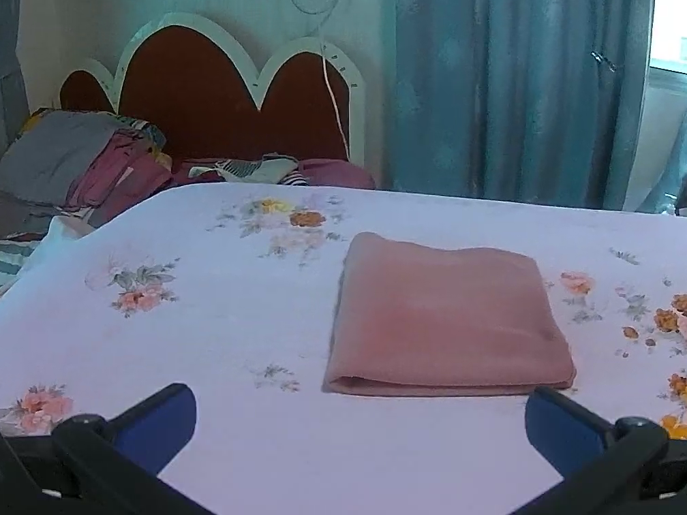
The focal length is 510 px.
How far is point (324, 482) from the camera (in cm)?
38.3
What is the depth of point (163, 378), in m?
0.482
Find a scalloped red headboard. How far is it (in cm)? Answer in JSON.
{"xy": [212, 94], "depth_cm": 177.9}
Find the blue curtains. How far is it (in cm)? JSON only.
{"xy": [511, 11], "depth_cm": 141.0}
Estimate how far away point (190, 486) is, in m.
0.369
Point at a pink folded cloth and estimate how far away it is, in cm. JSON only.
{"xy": [446, 315], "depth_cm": 55.4}
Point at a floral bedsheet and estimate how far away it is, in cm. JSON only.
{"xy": [212, 324], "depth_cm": 57.0}
